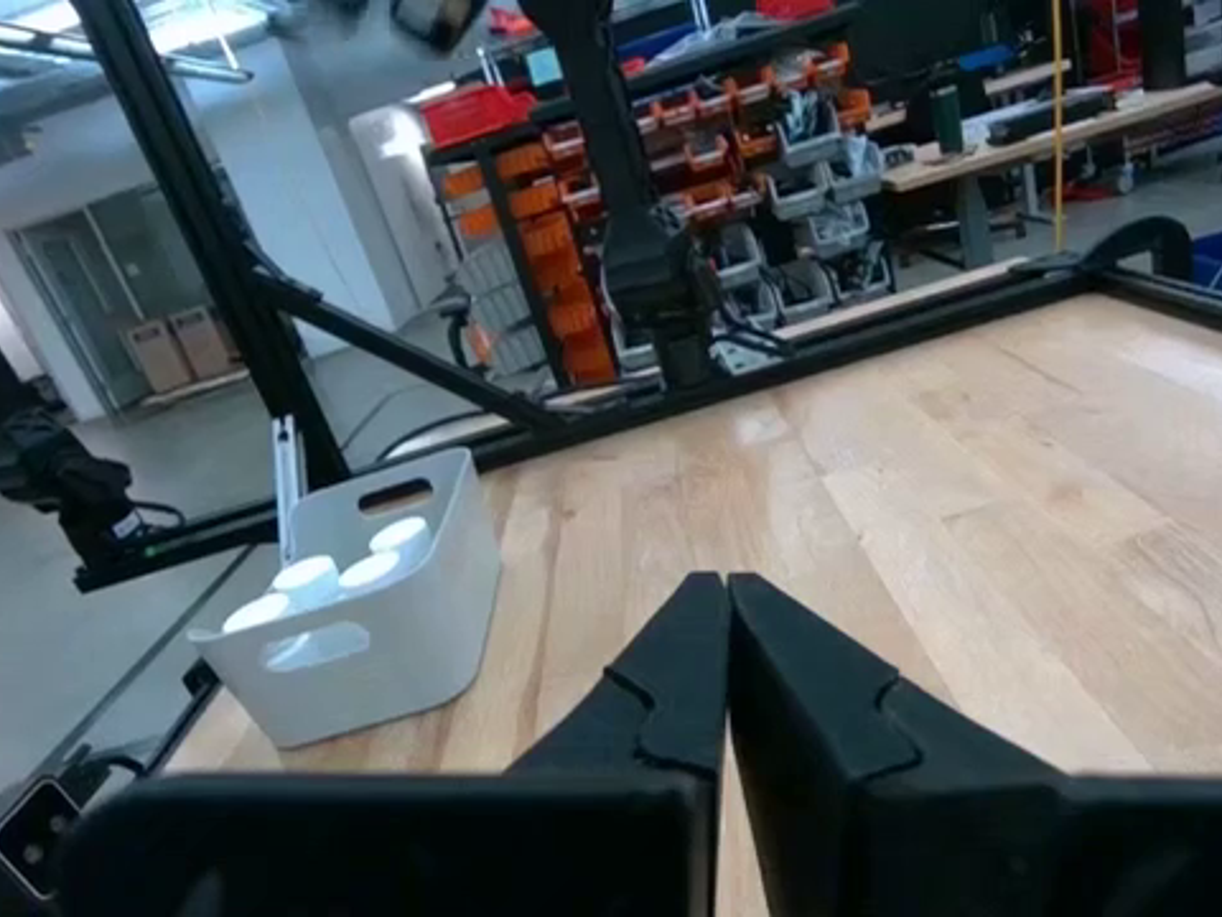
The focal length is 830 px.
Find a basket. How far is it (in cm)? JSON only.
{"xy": [472, 113], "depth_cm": 260.3}
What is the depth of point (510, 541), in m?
0.630
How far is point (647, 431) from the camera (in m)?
0.762
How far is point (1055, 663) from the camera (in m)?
0.343
